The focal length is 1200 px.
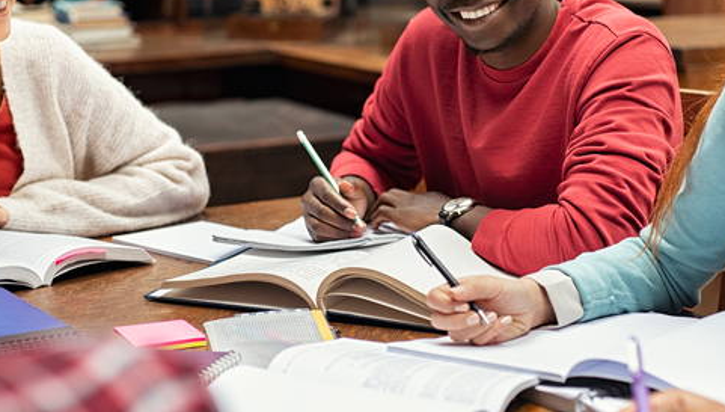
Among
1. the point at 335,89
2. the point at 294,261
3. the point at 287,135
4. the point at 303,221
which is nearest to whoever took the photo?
the point at 294,261

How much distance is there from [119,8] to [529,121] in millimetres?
2829

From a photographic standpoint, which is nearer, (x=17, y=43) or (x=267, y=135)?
(x=17, y=43)

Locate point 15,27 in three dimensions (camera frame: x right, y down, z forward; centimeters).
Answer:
(-63, -33, 220)

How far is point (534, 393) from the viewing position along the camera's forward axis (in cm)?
126

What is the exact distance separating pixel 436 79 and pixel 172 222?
0.52 metres

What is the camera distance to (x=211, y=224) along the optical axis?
209 centimetres

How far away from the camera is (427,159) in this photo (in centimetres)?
215

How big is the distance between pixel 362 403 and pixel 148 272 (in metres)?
0.70

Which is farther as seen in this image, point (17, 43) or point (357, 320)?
point (17, 43)

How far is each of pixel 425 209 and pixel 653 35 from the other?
1.48 ft

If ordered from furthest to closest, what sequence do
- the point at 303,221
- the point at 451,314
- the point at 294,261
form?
the point at 303,221 > the point at 294,261 > the point at 451,314

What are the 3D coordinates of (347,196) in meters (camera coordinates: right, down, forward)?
(-0.03, -0.02, 2.04)

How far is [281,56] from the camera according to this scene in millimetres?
4400

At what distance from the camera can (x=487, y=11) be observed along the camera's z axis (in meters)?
1.89

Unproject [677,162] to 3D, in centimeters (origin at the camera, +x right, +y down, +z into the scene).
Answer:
(39, -5, 149)

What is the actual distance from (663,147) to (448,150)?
425mm

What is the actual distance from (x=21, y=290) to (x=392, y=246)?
531mm

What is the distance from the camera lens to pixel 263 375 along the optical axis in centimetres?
126

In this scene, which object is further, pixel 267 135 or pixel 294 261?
pixel 267 135

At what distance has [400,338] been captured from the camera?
1.46 m

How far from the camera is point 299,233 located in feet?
6.30

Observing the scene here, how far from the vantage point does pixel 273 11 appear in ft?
15.2
